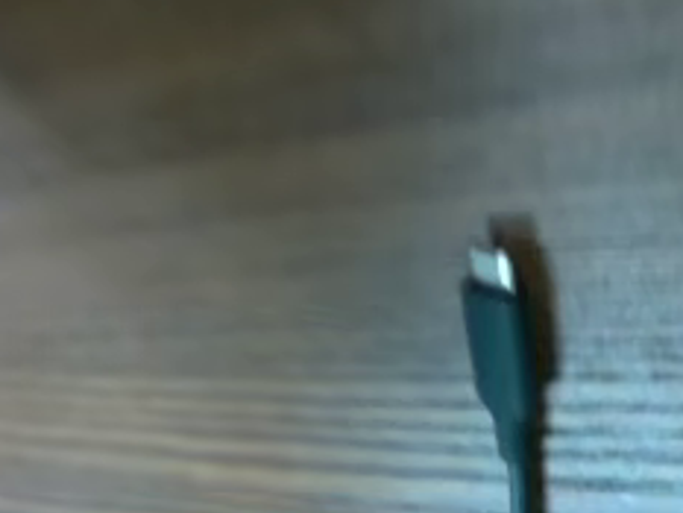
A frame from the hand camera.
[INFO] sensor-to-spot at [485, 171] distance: 5.8 inches
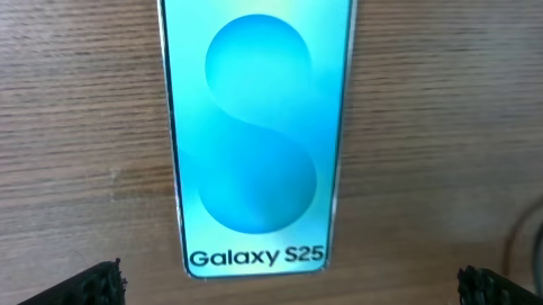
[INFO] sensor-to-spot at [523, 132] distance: 6.8 inches
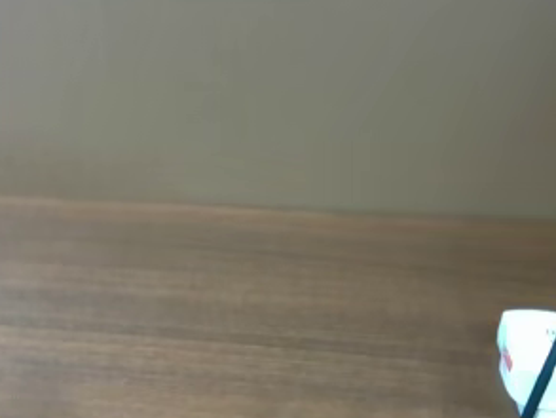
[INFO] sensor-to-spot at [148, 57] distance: 23.5 inches
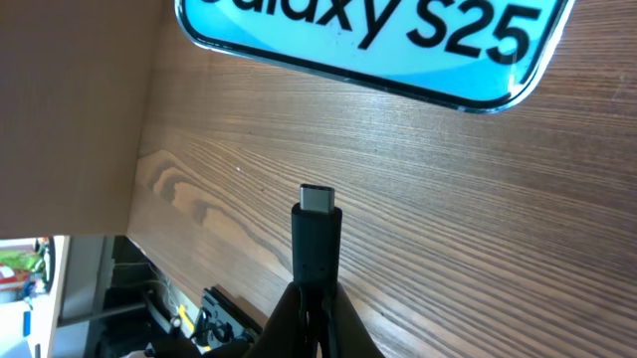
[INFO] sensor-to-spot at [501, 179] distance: 10.6 inches
